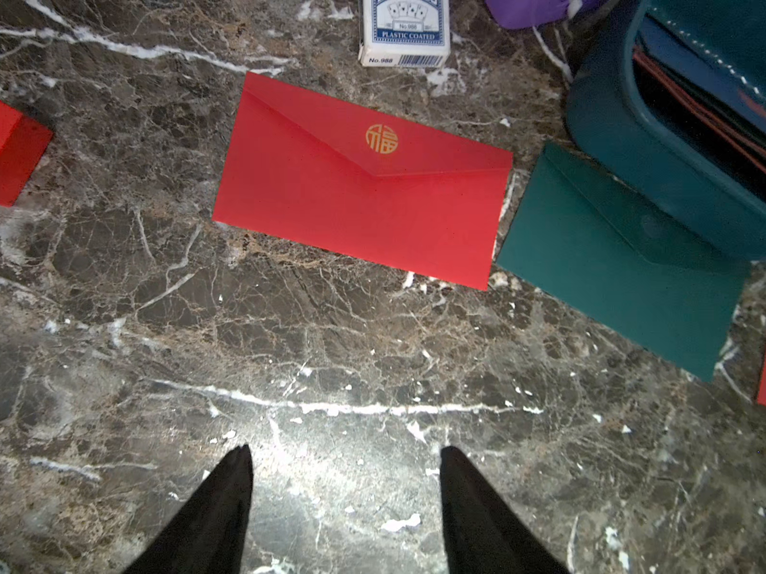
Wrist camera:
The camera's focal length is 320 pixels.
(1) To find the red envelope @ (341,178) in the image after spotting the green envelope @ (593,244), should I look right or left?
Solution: left
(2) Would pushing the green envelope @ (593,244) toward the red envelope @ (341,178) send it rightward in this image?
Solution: no
